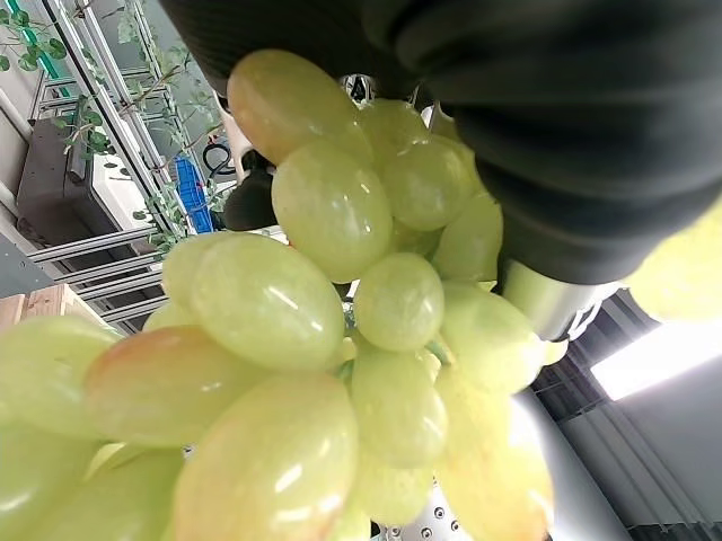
Q: distance camera point <193, 321>
[A] 3.8 centimeters
[B] 7.4 centimeters
A: B
Q: Looking at this photo, what's the depth of point <561, 86>?
[A] 4.5 centimeters
[B] 2.4 centimeters
A: A
Q: What's the depth of point <167, 357> in this frame?
[A] 6.5 centimeters
[B] 14.8 centimeters
[C] 22.5 centimeters
[D] 9.8 centimeters
A: A
Q: Depth to point <213, 20>, please.
[A] 6.3 centimeters
[B] 13.7 centimeters
A: A
Q: Looking at this photo, what's the depth of point <373, 56>?
[A] 17.7 centimeters
[B] 28.7 centimeters
[C] 10.9 centimeters
[D] 6.8 centimeters
A: D
